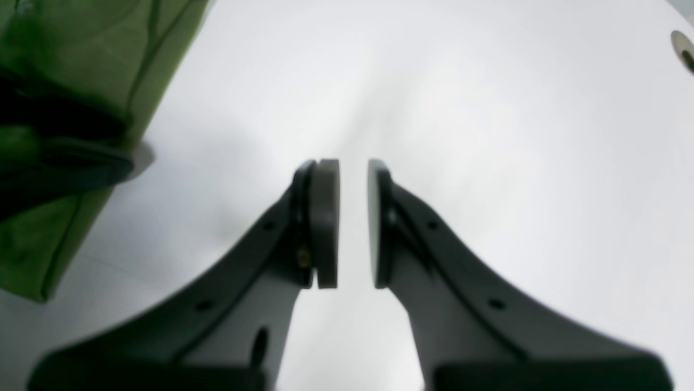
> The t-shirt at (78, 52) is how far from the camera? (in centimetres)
19.9 cm
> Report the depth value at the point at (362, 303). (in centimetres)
21.0 cm
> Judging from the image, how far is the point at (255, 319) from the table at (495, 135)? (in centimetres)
25.1 cm
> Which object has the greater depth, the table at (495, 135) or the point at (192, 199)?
the table at (495, 135)
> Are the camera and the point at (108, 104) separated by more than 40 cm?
nope
